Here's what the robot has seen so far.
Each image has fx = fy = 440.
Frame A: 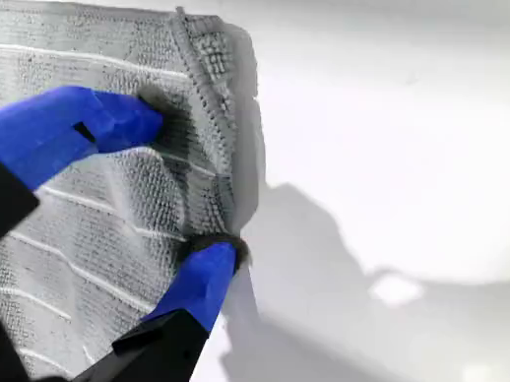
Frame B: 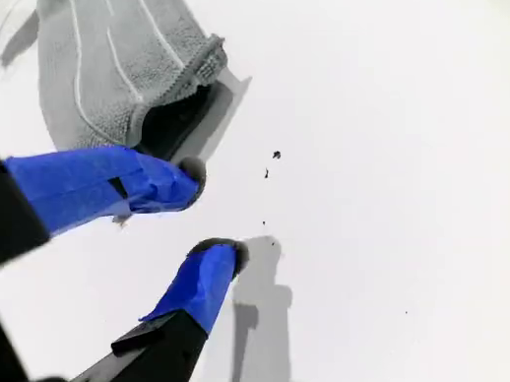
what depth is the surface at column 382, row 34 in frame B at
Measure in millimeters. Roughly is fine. 168
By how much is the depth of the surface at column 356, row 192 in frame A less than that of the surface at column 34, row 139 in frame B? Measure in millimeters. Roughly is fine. 222
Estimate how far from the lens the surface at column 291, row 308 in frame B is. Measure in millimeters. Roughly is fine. 150
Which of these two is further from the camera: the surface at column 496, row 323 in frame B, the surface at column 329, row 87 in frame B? surface at column 329, row 87 in frame B
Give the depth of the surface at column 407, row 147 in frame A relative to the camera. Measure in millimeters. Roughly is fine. 116
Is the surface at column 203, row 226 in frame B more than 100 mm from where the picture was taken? Yes.
